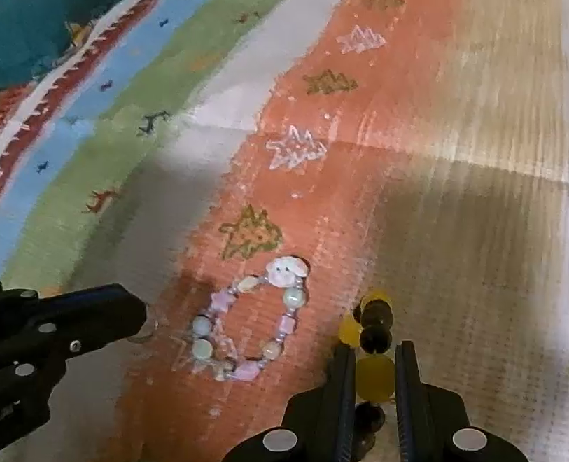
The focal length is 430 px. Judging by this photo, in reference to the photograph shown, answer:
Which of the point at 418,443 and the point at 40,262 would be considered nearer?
the point at 418,443

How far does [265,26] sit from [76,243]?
258mm

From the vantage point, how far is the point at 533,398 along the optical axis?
0.512 ft

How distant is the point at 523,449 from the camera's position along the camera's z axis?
0.15 meters

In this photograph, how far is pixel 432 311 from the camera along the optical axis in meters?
0.19

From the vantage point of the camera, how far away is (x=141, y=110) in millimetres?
369

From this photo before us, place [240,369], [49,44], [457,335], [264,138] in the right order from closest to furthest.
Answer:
[457,335] → [240,369] → [264,138] → [49,44]

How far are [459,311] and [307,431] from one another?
13.6 cm

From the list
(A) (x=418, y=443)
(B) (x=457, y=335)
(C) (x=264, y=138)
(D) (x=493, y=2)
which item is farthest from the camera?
(D) (x=493, y=2)

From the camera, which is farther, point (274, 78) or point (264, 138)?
point (274, 78)

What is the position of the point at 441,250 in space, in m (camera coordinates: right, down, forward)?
(0.080, 0.010, 0.210)

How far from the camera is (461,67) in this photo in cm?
28.3

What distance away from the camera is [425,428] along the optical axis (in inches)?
2.95

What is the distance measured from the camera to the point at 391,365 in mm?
110

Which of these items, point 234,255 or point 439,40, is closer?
point 234,255

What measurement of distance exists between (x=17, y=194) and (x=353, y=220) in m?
0.35

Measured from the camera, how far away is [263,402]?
0.20 metres

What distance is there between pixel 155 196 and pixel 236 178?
64 mm

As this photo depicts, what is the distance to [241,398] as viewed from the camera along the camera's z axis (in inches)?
7.91

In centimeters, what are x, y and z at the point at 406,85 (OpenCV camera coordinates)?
(8.3, -10.5, 28.6)

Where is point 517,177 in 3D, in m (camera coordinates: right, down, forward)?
(0.131, -0.032, 0.218)

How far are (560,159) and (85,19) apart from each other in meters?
0.63

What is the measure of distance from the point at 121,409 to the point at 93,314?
0.09 meters
